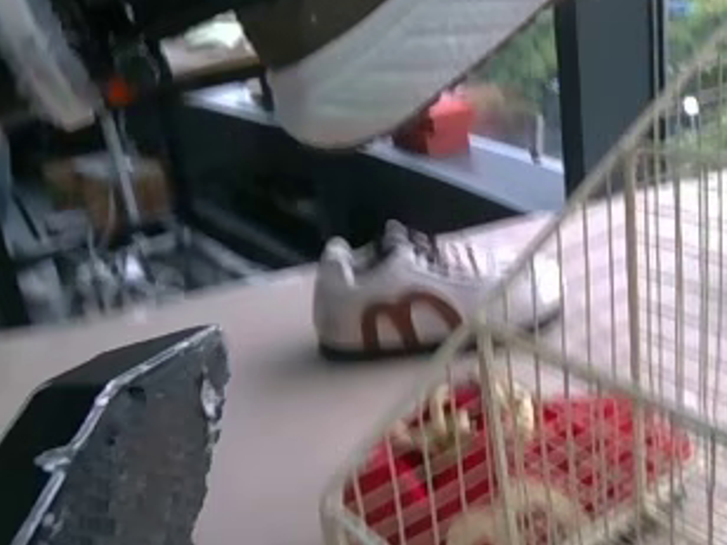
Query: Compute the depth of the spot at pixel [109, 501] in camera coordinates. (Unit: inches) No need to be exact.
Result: 3in
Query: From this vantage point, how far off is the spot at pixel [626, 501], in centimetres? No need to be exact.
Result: 37cm
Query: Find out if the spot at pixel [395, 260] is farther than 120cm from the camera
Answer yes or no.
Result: no
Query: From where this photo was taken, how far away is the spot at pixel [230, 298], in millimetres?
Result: 645mm
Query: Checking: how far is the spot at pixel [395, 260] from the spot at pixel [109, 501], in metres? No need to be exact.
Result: 0.49m
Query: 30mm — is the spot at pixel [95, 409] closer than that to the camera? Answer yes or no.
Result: no
